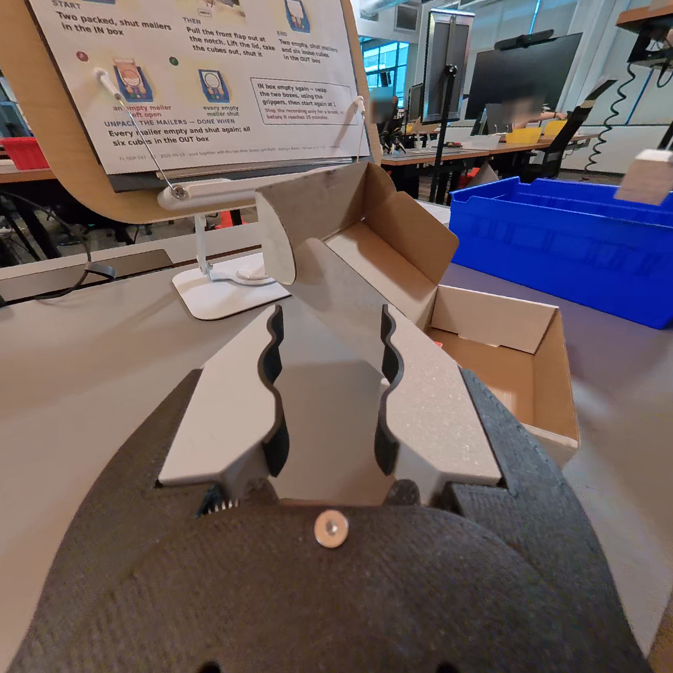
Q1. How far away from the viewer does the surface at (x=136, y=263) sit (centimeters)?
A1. 48.7

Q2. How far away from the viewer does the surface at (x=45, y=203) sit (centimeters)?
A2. 129.4

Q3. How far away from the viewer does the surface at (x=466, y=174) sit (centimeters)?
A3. 324.6

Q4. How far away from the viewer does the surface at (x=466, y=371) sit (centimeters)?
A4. 9.2

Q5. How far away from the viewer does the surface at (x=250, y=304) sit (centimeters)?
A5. 36.0

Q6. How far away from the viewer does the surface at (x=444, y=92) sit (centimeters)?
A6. 115.1

